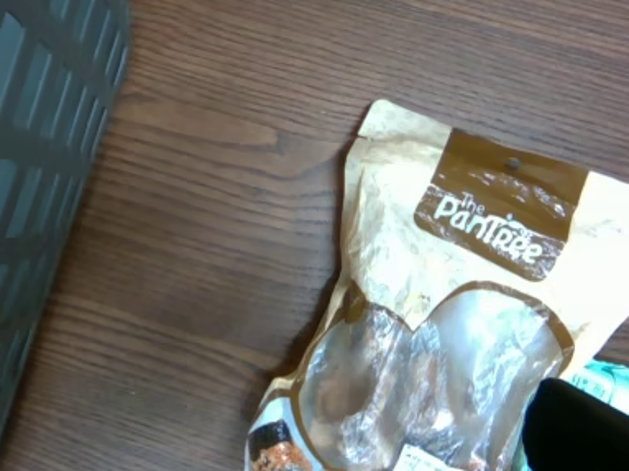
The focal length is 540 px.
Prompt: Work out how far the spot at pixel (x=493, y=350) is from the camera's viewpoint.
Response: ~27.6 centimeters.

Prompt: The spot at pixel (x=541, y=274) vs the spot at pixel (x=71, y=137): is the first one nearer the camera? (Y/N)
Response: N.

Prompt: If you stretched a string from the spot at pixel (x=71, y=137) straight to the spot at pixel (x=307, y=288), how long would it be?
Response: ~14.9 centimeters.

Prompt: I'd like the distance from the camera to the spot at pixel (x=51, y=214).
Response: ~23.6 centimeters.

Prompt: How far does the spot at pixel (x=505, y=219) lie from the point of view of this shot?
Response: ~27.5 centimeters.

